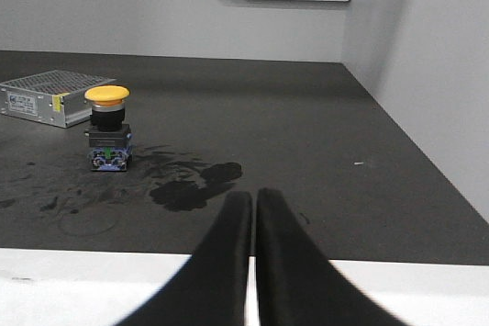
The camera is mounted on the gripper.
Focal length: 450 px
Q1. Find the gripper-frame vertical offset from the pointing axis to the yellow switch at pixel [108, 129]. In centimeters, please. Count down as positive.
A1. 9.8

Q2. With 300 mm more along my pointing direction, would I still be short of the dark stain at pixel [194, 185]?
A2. no

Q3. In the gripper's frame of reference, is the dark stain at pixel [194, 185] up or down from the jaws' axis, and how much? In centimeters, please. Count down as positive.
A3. 14.0

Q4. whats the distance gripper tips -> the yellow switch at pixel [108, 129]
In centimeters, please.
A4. 33.1

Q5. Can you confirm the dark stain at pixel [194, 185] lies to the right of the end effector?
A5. no

